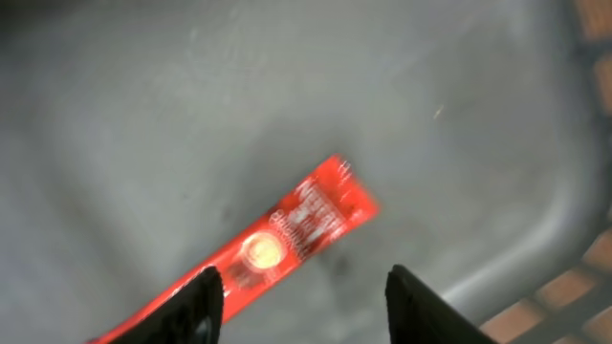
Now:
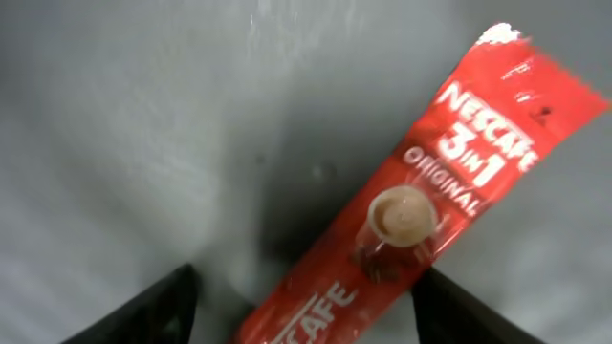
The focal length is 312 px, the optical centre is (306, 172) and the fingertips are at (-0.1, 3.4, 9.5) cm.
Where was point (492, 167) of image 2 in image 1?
[317, 232]
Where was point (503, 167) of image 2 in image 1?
[323, 233]
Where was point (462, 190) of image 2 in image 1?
[299, 242]
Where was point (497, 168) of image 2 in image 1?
[320, 233]
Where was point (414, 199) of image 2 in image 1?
[271, 241]
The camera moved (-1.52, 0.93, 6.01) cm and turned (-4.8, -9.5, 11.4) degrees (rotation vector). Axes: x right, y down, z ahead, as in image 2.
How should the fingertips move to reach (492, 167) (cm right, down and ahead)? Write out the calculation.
Match in image 1: (317, 232)
Lens distortion: small
With the camera's turn undone = (317, 232) rotated by (4.8, 9.5, -11.4) degrees = (378, 198)
Shift in x = 378 - 492 = -114 px
Pixels from centre = 378 - 306 = 72 px
Depth = (focal length * move right - pixels from centre * move ahead) / shift = (312 * (-1.52) - 72 * 6.01) / (-114) = (-474.24 - 432.72) / (-114) = -906.96 / (-114) = 8.0 cm
Right of the camera = (x - centre x) * depth / focal length = (492 - 306) * 8.0 / 312 = 4.8 cm
Down from the camera = (y - centre y) * depth / focal length = (167 - 172) * 8.0 / 312 = -0.1 cm
From the fingertips = (right, down, depth) - fingertips = (4.8, -0.1, 8.0) - (-0.1, 3.4, 9.5) = (4.9, -3.5, -1.5) cm
Between the fingers? no
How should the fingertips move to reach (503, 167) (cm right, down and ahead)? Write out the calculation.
Match in image 1: (323, 233)
Lens distortion: small
With the camera's turn undone = (323, 233) rotated by (4.8, 9.5, -11.4) degrees = (384, 198)
Shift in x = 384 - 503 = -119 px
Pixels from centre = 384 - 306 = 78 px
Depth = (focal length * move right - pixels from centre * move ahead) / shift = (312 * (-1.52) - 78 * 6.01) / (-119) = (-474.24 - 468.78) / (-119) = -943.02 / (-119) = 7.9 cm
Right of the camera = (x - centre x) * depth / focal length = (503 - 306) * 7.9 / 312 = 5.0 cm
Down from the camera = (y - centre y) * depth / focal length = (167 - 172) * 7.9 / 312 = -0.1 cm
From the fingertips = (right, down, depth) - fingertips = (5.0, -0.1, 7.9) - (-0.1, 3.4, 9.5) = (5.1, -3.5, -1.6) cm
Between the fingers? no
